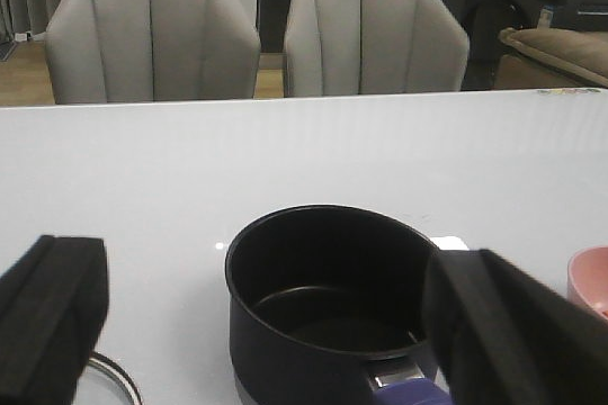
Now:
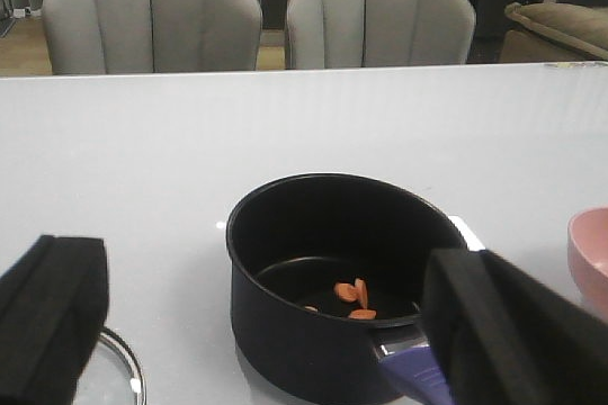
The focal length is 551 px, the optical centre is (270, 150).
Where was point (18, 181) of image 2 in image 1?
[21, 211]
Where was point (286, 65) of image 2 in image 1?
[284, 90]
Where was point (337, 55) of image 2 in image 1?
[334, 81]
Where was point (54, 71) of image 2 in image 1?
[56, 97]
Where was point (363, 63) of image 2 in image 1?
[359, 89]
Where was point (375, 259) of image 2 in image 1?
[370, 288]
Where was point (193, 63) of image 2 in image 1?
[192, 89]
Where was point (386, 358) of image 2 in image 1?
[380, 390]
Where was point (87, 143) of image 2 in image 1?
[89, 172]
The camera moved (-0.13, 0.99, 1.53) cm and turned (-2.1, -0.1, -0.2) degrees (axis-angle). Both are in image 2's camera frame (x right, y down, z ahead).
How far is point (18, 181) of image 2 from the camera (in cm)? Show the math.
Match in image 1: (21, 211)
Lens distortion: small
With the camera's turn undone = (21, 211) rotated by (2.1, 0.1, 0.2) degrees = (23, 190)
Parallax in y = 190 − 181 = 9 px, too small to triangulate
Estimated depth ≈ 58.5 cm
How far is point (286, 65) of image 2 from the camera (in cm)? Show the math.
Match in image 1: (284, 90)
Lens distortion: small
With the camera's turn undone = (284, 90) rotated by (2.1, 0.1, 0.2) degrees = (285, 70)
Parallax in y = 70 − 65 = 5 px, too small to triangulate
Estimated depth ≈ 130.1 cm
